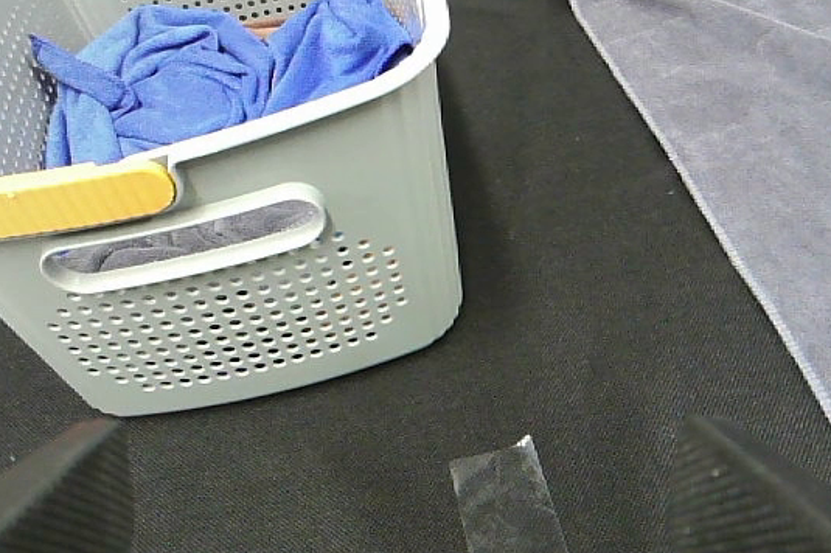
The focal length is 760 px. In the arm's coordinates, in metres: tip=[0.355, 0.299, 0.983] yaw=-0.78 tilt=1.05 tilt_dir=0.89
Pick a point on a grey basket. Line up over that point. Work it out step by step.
Grey basket: pixel (266, 291)
Where the gripper would land: below the picture
Offset right in the picture ≈ -0.090 m
Offset up in the picture ≈ 0.176 m
Picture right, in the arm's axes = (cos(yaw), sin(yaw)) = (cos(-0.78), sin(-0.78)) = (0.711, -0.703)
Picture up, in the arm's axes = (-sin(yaw), cos(yaw)) = (0.703, 0.711)
Move = offset right × picture right + offset up × picture up = -0.090 × (0.711, -0.703) + 0.176 × (0.703, 0.711) = (0.060, 0.188) m
New position = tip + move = (0.355, 0.299) + (0.060, 0.188) = (0.415, 0.487) m
Distance to move = √(0.060² + 0.188²) = 0.197 m
Lined up before the move (within 0.02 m)? 0.197 ≥ 0.02, so no
